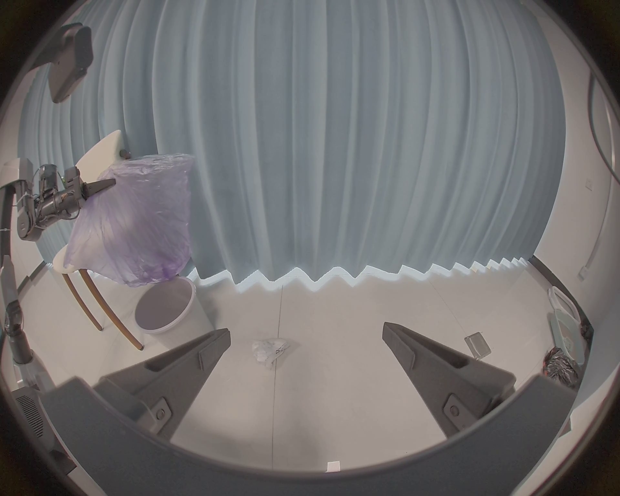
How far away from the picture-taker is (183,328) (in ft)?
1.241

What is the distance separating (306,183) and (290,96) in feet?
1.002

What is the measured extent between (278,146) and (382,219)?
49.5 cm

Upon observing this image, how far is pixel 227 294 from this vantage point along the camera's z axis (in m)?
0.741

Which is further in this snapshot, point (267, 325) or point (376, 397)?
point (267, 325)

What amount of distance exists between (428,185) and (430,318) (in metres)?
0.558

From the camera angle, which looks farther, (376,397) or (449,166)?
(449,166)

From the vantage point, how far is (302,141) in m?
0.495

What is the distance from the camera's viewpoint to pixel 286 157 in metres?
0.534

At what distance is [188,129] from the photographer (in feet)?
1.511

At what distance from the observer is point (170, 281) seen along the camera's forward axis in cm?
48.0

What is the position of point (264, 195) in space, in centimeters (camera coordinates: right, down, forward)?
(-15.2, -19.0, 55.8)

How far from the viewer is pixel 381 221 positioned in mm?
663

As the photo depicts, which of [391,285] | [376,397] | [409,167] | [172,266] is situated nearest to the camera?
[376,397]

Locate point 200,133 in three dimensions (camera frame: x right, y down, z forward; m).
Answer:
(-0.367, -0.398, 0.435)

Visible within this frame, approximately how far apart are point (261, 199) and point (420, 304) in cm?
81.0

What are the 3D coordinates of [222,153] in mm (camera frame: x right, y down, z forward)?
(-310, -353, 516)

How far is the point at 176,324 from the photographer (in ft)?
1.153

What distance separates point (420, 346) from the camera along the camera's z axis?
0.060 meters

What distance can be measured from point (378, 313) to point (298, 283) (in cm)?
39.5

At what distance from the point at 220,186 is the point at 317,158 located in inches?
14.62

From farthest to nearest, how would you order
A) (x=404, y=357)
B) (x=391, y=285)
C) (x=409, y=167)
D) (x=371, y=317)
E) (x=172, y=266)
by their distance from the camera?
(x=391, y=285) → (x=371, y=317) → (x=409, y=167) → (x=172, y=266) → (x=404, y=357)
